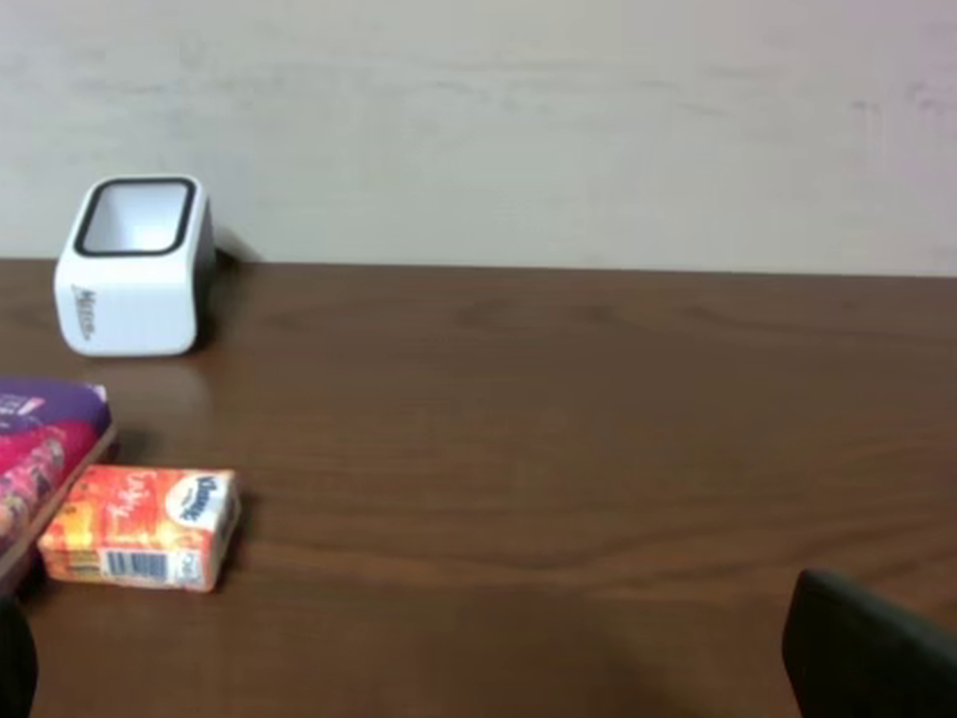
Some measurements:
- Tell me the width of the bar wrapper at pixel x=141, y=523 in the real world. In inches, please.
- 2.0 inches.
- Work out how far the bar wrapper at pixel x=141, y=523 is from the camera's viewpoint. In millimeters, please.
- 306 millimeters.
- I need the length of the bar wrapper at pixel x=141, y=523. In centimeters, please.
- 7.4 centimeters.
